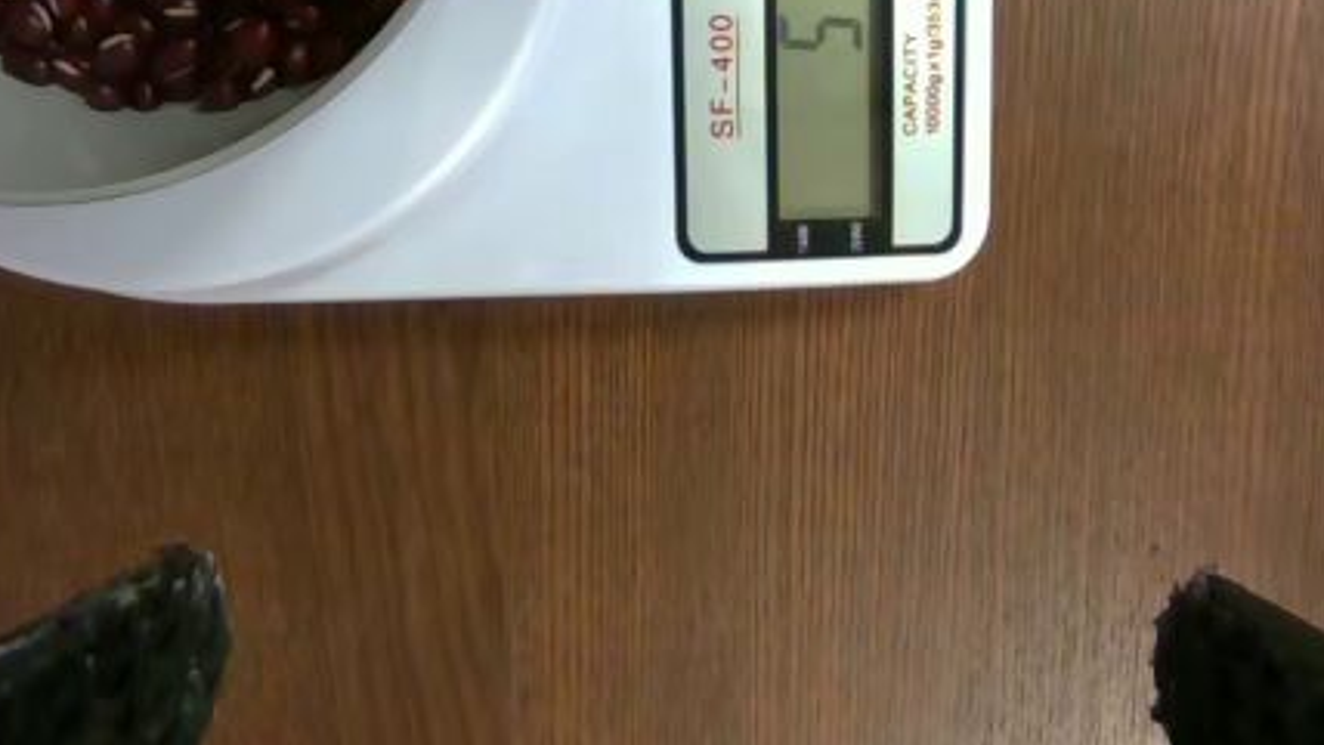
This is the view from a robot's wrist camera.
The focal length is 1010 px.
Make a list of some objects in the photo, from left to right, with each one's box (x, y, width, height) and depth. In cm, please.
- red bean: [93, 34, 52, 49], 15.3 cm
- red bean: [229, 15, 53, 53], 15.4 cm

